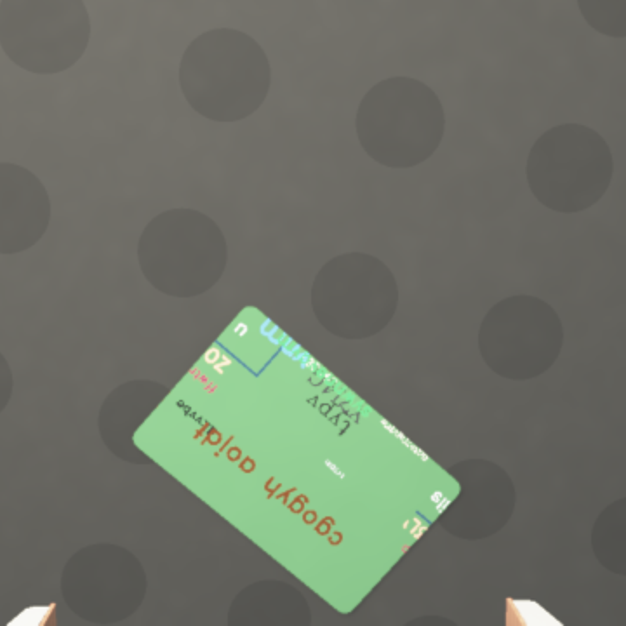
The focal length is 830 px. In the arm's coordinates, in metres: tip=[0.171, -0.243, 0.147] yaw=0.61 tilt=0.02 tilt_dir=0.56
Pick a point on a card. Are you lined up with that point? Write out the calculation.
Card: pixel (296, 459)
Where the gripper would land: (274, 442)
Error right in the picture: about 0.007 m
Error up in the picture: about -0.006 m
Picture right, in the arm's axes = (cos(yaw), sin(yaw)) = (cos(0.61), sin(0.61)) = (0.820, 0.573)
Picture up, in the arm's axes = (-sin(yaw), cos(yaw)) = (-0.573, 0.820)
Move = error right * picture right + error up * picture up = 0.007 * (0.820, 0.573) + (-0.006) * (-0.573, 0.820) = (0.009, -0.001) m
New position = tip + move = (0.171, -0.243) + (0.009, -0.001) = (0.180, -0.244) m
Length of the move = sqrt(0.009^2 + (-0.001)^2) = 0.009 m
Lined up (within 0.02 m)? 0.009 < 0.02, so yes
